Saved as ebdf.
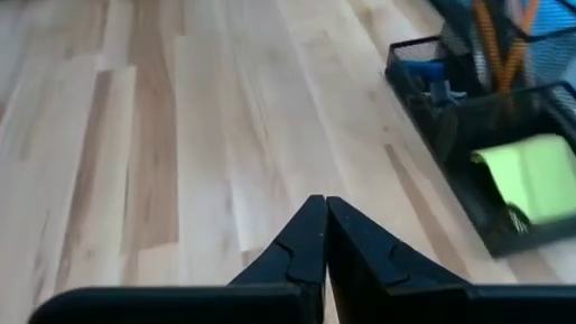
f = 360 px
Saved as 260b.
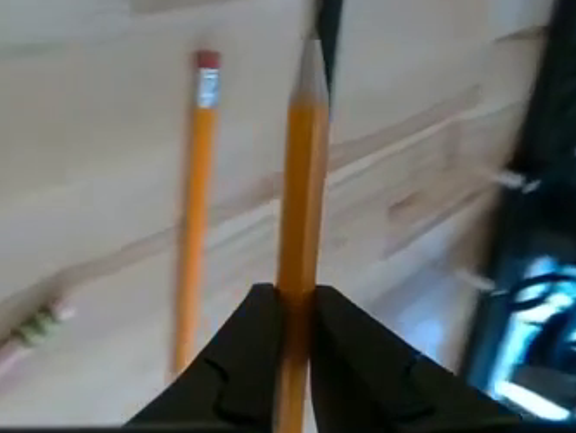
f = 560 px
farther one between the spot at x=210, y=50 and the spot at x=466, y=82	the spot at x=466, y=82
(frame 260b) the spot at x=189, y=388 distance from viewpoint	6.5 cm
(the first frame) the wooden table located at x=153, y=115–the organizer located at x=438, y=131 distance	26.6 cm
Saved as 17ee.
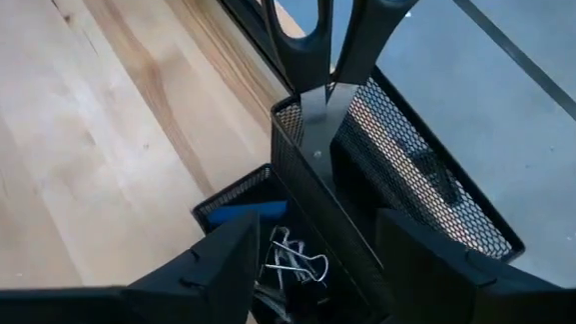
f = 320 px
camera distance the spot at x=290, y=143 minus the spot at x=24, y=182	-6.7 cm
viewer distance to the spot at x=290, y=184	19.4 cm
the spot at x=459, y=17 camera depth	148.6 cm
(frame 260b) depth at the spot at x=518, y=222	49.6 cm
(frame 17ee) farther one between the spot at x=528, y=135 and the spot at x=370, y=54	the spot at x=528, y=135
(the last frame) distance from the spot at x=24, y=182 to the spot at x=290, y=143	19.0 cm
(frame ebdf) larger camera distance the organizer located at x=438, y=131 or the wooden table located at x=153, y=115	the wooden table
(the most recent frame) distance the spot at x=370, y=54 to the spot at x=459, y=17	167.4 cm
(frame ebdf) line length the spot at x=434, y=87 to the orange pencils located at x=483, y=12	7.0 cm
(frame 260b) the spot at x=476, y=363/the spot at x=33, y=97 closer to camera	the spot at x=33, y=97
